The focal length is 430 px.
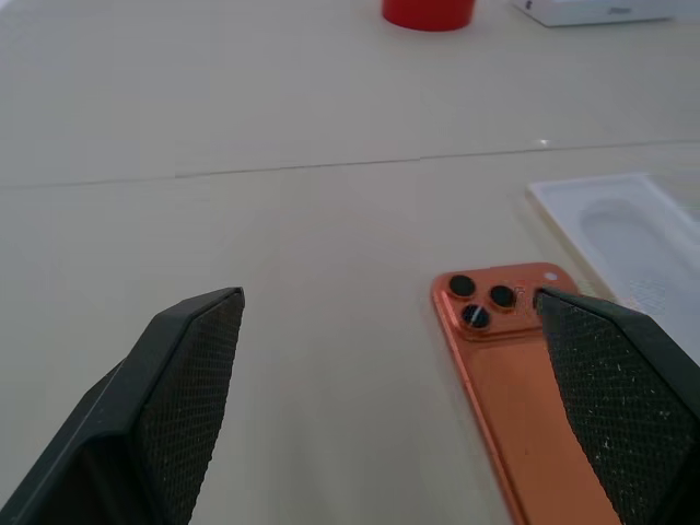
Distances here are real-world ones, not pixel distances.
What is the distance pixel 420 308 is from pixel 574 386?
5.78 inches

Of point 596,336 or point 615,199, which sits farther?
point 615,199

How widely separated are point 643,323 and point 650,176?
308 mm

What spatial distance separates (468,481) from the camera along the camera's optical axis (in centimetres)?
16.7

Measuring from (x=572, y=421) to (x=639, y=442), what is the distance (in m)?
0.02

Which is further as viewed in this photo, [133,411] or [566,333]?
[566,333]

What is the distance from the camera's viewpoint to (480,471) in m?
0.17

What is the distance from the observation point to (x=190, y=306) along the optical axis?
0.265 feet

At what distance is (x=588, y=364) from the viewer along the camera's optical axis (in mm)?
79

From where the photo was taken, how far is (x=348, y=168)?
313mm

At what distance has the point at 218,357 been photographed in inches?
3.29

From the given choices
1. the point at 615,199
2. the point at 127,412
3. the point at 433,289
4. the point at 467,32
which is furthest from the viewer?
the point at 467,32

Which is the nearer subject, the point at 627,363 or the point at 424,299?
the point at 627,363

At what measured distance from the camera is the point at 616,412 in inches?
2.78

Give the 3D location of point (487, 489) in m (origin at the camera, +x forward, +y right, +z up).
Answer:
(0.165, 0.053, -0.087)

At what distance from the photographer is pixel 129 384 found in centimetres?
6.1

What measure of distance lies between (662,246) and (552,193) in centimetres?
7.4

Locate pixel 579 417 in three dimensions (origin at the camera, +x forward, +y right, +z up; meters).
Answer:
(0.082, 0.044, -0.029)

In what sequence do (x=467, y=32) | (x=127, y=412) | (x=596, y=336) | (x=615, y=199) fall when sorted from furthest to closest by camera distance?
(x=467, y=32) > (x=615, y=199) > (x=596, y=336) > (x=127, y=412)

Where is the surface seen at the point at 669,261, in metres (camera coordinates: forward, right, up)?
(0.257, 0.192, 0.001)

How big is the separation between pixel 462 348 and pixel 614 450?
130 mm

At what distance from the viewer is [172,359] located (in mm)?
65

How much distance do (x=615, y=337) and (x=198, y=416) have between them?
7.2 centimetres
